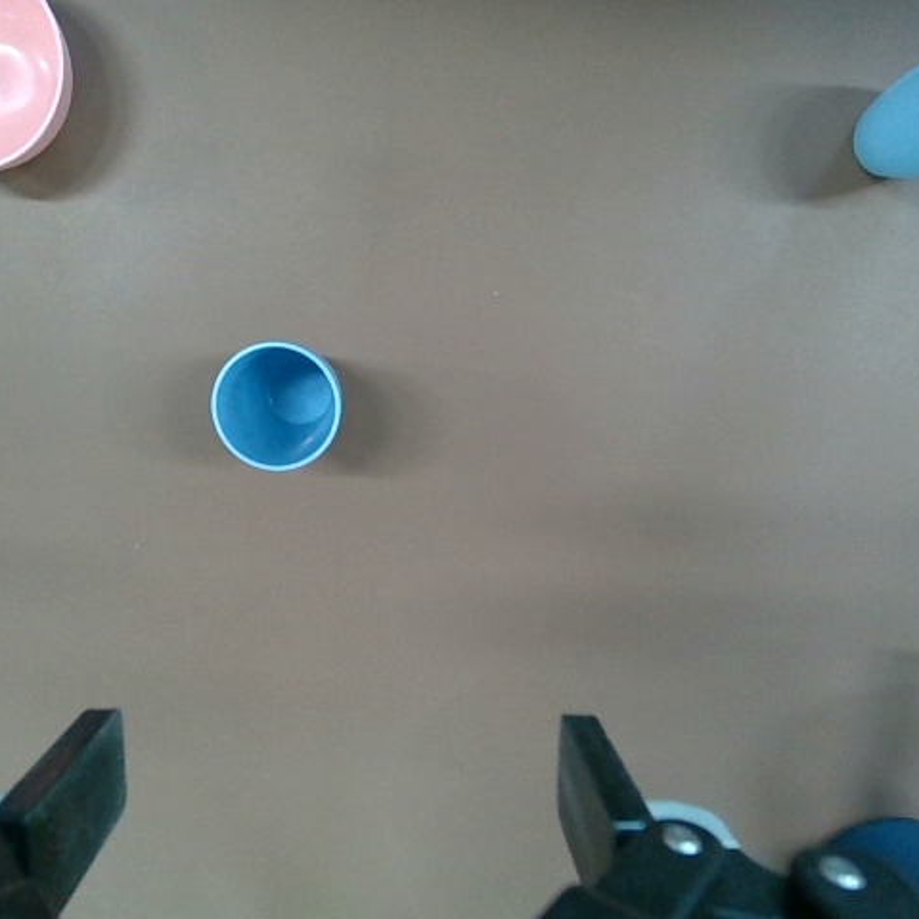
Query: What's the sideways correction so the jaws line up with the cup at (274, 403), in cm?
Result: left 7.7cm
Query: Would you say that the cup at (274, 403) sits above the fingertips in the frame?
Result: yes
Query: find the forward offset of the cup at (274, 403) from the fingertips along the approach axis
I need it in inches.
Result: 15.8in
